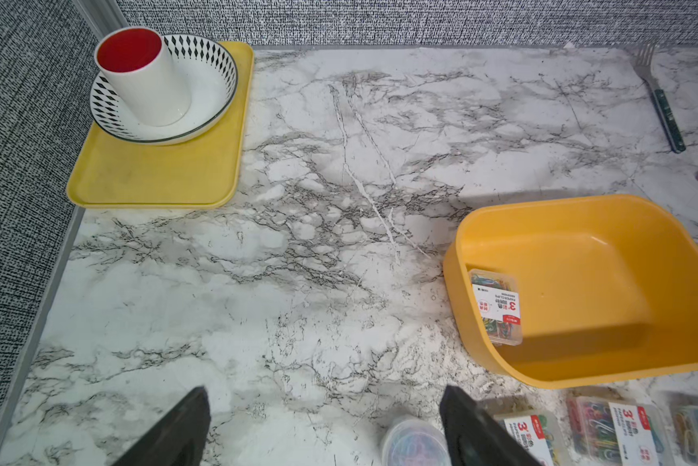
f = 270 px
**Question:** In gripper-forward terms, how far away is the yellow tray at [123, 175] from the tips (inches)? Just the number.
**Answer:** 11.8

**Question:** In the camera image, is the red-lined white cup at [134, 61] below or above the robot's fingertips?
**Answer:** above

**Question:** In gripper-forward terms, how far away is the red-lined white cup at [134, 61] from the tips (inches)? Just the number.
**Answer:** 13.6

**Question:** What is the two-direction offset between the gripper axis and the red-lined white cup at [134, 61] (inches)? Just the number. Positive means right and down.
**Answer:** -9.4, -5.1

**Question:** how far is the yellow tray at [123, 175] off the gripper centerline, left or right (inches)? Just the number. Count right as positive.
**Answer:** -10.5

